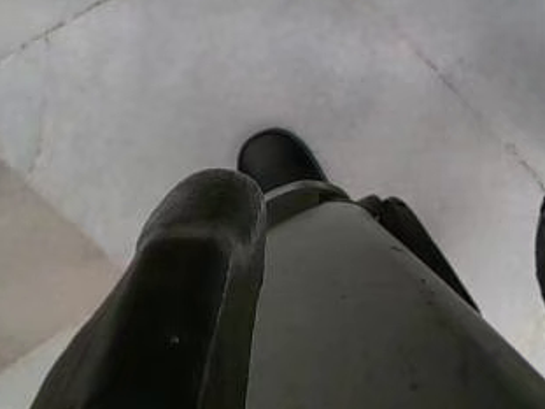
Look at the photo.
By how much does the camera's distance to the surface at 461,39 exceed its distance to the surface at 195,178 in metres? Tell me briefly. With the surface at 195,178 set to zero depth, the surface at 461,39 sits at 0.508 metres.
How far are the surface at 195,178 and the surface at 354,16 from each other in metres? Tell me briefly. As the crow flies, the surface at 195,178 to the surface at 354,16 is 0.537 metres.
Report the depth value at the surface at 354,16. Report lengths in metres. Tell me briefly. Seen from the camera, the surface at 354,16 lies at a depth of 0.602 metres.
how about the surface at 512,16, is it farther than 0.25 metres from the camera yes
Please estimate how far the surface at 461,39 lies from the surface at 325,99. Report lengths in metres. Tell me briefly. Straight-line distance, the surface at 461,39 to the surface at 325,99: 0.132 metres.
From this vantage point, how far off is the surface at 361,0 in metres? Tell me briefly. The distance from the camera to the surface at 361,0 is 0.599 metres.
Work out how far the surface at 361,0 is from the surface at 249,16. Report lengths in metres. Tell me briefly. A string stretched from the surface at 361,0 to the surface at 249,16 would measure 0.098 metres.
